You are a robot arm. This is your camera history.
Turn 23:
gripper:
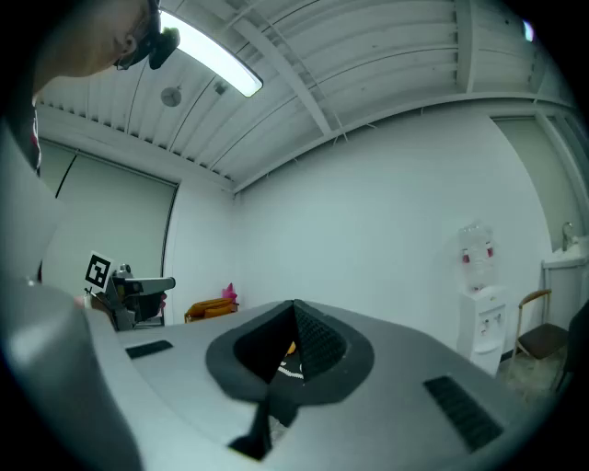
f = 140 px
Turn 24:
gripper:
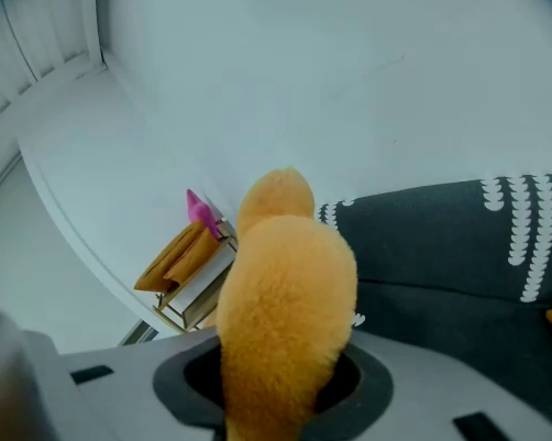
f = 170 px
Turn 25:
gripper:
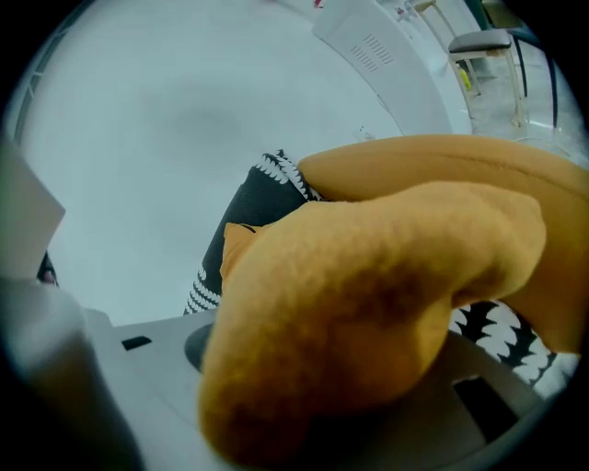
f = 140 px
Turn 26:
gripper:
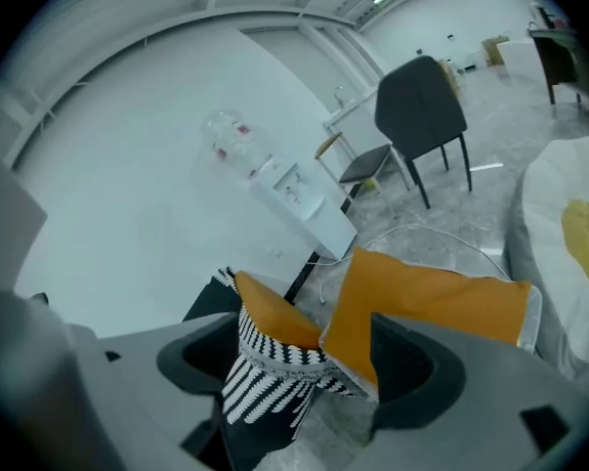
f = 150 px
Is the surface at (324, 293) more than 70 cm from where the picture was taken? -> Yes
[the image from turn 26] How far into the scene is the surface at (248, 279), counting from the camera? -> Roughly 82 cm
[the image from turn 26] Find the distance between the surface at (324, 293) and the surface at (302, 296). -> Roughly 21 cm
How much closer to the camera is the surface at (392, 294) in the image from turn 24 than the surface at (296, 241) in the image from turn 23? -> 118 cm
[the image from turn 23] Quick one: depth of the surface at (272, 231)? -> Roughly 182 cm
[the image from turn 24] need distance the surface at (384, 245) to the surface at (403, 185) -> Roughly 18 cm
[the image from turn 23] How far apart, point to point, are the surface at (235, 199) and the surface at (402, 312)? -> Roughly 280 cm
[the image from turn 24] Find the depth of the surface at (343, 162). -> Roughly 46 cm
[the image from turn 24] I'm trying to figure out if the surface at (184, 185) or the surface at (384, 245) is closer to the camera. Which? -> The surface at (384, 245)
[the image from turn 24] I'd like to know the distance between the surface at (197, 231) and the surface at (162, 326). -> Roughly 83 cm
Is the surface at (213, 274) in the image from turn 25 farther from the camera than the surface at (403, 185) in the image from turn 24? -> Yes
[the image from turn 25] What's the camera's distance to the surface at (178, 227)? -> Roughly 42 cm
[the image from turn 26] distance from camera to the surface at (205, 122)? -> Roughly 73 cm
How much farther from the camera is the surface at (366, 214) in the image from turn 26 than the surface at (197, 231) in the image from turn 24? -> 36 cm
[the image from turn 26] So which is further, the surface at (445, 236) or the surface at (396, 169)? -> The surface at (396, 169)
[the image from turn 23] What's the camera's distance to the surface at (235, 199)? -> Roughly 241 cm
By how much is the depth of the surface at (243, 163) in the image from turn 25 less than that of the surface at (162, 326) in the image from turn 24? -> 53 cm
